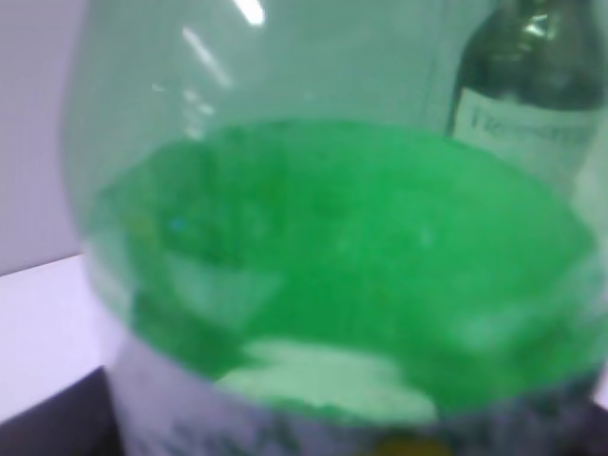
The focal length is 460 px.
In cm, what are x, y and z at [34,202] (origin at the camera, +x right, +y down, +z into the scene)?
(-12.8, -0.6, 22.1)

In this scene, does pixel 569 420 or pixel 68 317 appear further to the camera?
pixel 68 317

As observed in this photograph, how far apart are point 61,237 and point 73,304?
56 millimetres

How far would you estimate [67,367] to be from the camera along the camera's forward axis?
164 mm

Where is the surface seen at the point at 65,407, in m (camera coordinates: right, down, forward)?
(-0.037, 0.030, 0.073)

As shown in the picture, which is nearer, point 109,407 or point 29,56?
point 109,407

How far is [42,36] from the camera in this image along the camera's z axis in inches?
8.02

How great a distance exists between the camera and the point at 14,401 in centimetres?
15.0

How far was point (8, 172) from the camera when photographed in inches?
8.26

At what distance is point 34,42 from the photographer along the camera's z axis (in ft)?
0.66

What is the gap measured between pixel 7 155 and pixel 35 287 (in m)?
0.06

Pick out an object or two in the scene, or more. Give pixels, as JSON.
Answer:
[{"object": "wine bottle", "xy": [531, 86]}, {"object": "sprite bottle", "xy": [324, 286]}]

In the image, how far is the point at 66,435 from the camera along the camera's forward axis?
2.53 inches

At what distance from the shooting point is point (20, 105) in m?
0.21

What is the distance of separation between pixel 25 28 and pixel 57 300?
11.5 cm

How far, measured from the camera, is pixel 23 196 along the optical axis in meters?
0.22

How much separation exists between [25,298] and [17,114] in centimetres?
8.2
